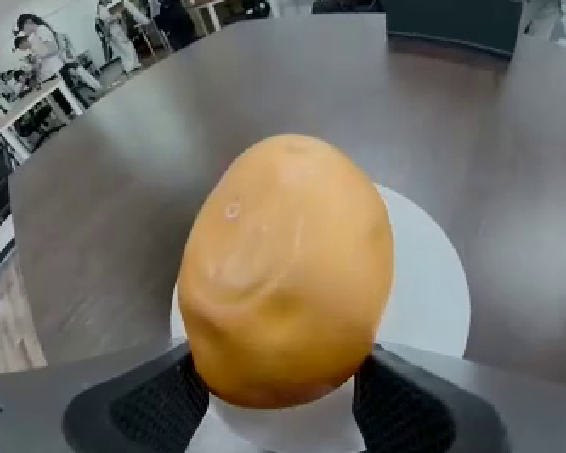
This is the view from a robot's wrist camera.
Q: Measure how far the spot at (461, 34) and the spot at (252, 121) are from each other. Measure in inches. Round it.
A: 15
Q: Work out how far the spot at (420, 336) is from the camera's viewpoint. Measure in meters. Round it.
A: 0.12
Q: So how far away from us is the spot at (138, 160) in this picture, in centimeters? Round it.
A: 29
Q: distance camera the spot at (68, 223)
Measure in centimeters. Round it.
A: 25
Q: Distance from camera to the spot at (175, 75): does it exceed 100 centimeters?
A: No
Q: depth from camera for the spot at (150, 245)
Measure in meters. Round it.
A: 0.20
